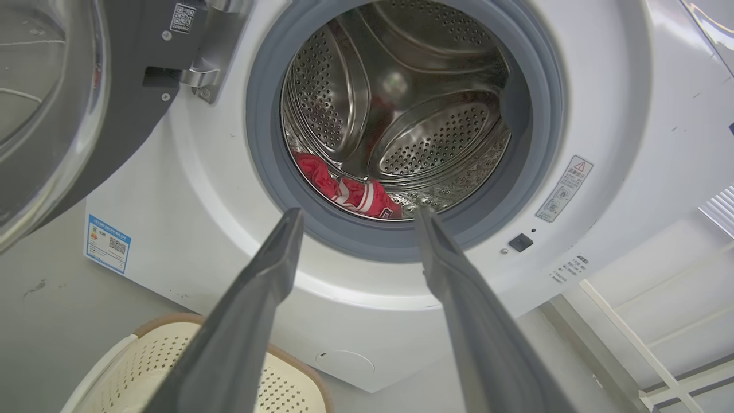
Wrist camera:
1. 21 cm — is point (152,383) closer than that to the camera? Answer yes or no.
no
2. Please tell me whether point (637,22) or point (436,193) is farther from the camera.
point (436,193)
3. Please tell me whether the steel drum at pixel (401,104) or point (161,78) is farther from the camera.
steel drum at pixel (401,104)
